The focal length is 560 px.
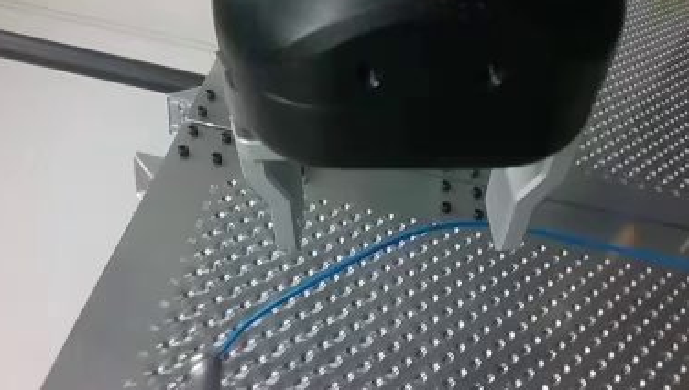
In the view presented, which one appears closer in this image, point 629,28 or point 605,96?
point 605,96

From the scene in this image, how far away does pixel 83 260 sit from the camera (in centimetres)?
122.1

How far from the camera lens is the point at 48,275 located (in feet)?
3.87

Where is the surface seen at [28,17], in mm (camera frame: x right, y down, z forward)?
(-995, -559, 1798)

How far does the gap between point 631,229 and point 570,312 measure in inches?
5.62

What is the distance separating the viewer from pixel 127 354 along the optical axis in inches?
13.99

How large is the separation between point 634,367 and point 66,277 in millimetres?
1114

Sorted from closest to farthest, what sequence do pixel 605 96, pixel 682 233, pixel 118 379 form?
1. pixel 118 379
2. pixel 682 233
3. pixel 605 96

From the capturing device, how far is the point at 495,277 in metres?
0.46

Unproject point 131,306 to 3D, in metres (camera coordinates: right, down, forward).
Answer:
(-0.145, 0.076, 0.380)

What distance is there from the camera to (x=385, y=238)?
1.529 ft

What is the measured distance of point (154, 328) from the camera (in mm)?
372

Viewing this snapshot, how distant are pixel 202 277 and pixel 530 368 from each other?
0.25 m

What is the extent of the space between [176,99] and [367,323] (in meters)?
0.32

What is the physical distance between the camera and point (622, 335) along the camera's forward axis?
438 mm

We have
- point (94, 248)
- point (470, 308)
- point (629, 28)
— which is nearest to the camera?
point (470, 308)

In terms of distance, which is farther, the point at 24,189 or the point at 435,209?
the point at 24,189

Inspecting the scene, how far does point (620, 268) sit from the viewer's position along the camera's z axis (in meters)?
0.49

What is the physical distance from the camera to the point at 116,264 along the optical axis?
0.40 meters

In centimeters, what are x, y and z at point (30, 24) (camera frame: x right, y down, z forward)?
(-97.9, -53.0, 177.9)

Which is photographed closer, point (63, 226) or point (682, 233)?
point (682, 233)

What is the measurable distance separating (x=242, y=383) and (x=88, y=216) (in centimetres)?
109.8

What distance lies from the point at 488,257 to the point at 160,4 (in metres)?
1.62
